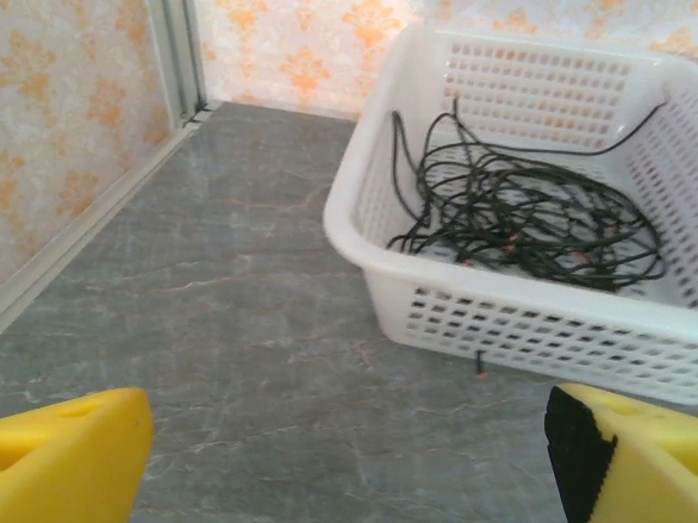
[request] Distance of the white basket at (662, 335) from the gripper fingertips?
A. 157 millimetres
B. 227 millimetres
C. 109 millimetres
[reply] A
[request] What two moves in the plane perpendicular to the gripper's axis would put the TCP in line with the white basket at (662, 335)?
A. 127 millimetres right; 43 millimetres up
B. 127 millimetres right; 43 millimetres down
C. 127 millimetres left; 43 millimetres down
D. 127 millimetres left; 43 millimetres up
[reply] B
